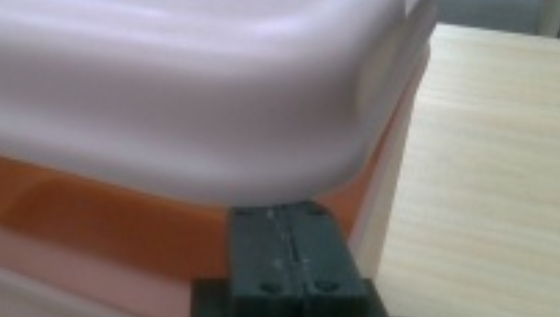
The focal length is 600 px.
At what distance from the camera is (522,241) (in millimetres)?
318

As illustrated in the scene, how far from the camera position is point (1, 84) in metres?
0.088

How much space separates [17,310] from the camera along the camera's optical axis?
134mm

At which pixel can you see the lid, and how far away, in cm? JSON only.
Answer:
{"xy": [51, 9], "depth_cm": 8.8}

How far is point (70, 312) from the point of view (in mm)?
122

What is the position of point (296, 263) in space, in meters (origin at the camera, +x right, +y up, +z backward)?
(0.002, -0.015, -0.083)

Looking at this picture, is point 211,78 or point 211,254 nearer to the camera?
point 211,78

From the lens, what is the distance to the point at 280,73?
0.080 metres

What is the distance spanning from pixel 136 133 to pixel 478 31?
45.7cm

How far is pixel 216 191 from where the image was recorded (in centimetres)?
8.5

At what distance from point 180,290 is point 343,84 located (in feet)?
0.715

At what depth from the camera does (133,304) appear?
277mm

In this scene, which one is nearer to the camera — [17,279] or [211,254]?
[17,279]

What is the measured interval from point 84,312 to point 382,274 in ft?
0.666

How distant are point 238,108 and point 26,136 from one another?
0.117ft

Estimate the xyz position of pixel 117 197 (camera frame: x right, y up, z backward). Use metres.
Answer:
(-0.093, -0.022, -0.333)

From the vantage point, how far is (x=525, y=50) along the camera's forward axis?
0.471m
